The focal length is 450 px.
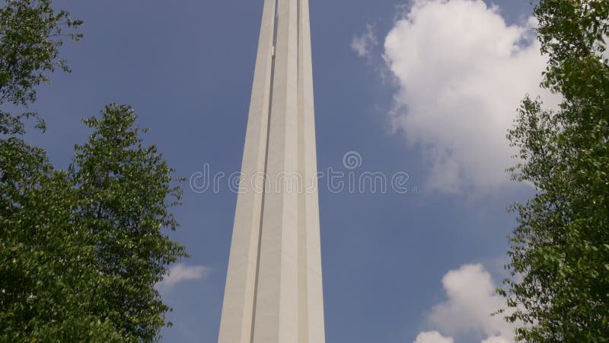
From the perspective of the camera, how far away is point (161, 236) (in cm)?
1873

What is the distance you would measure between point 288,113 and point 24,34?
387 inches

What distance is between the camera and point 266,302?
15.3 m

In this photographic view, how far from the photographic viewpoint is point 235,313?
1583 centimetres

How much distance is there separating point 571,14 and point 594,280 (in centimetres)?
651

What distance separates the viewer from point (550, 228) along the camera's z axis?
17.3 meters

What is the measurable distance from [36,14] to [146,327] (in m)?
11.6

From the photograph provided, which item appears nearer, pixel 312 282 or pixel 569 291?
pixel 569 291

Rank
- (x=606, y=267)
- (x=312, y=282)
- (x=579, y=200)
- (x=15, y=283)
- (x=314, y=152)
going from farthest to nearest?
(x=314, y=152) → (x=312, y=282) → (x=579, y=200) → (x=15, y=283) → (x=606, y=267)

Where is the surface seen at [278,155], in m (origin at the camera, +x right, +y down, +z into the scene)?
(-1.07, -0.67, 18.58)

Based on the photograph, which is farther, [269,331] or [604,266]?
[269,331]

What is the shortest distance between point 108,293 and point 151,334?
2.32 meters

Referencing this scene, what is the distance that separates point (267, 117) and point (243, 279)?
7.59m

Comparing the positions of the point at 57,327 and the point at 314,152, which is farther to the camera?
the point at 314,152

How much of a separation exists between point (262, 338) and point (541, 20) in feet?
50.1

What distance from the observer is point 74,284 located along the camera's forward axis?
40.5 ft

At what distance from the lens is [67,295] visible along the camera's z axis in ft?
37.8

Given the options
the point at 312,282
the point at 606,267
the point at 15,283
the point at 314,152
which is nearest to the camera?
the point at 606,267

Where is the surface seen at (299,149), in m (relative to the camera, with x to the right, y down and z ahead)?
(-0.22, -0.98, 19.83)

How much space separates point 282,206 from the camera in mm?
17000

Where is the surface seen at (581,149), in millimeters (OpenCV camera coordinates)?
(7343, -574, 12031)

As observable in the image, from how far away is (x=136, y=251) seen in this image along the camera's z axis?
17875 millimetres

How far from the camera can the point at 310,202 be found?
60.4ft
